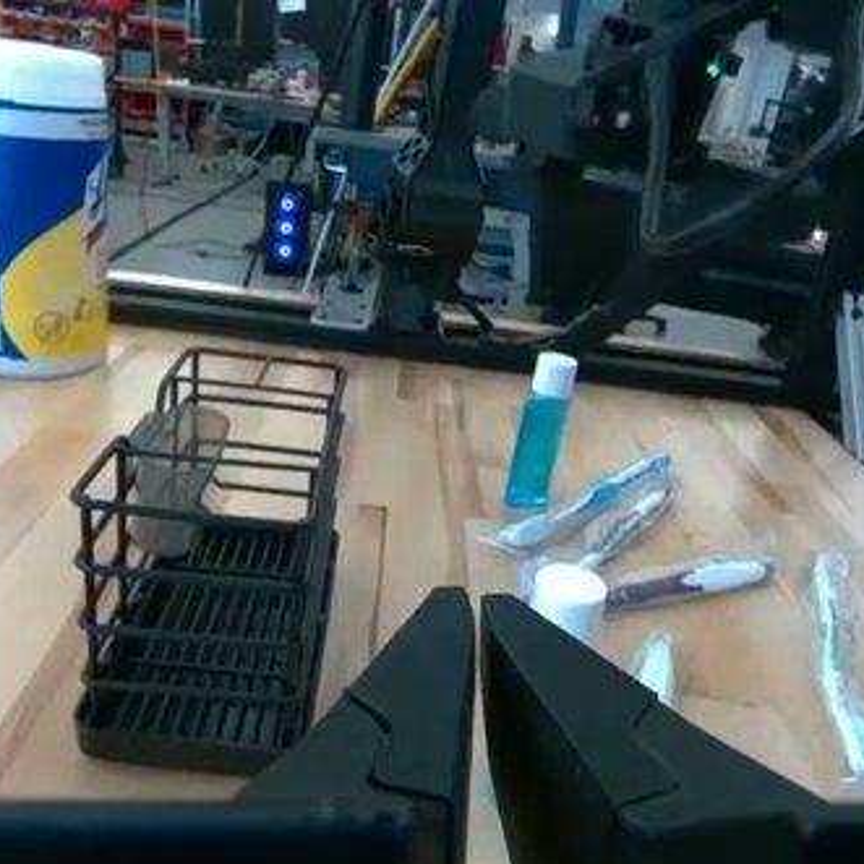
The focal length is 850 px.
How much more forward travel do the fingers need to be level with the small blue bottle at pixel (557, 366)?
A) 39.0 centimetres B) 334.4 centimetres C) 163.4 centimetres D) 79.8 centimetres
A) 39.0 centimetres
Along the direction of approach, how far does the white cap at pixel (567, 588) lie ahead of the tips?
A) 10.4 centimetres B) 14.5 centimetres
B) 14.5 centimetres
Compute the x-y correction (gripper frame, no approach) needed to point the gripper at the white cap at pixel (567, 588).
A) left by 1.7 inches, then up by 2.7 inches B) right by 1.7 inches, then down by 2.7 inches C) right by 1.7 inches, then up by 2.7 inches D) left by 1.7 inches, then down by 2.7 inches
B) right by 1.7 inches, then down by 2.7 inches
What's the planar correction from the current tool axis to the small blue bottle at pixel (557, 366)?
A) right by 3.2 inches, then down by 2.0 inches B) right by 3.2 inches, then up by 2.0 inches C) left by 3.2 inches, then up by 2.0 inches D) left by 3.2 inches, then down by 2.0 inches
A) right by 3.2 inches, then down by 2.0 inches
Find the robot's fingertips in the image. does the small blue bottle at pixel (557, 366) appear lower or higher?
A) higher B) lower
A) higher
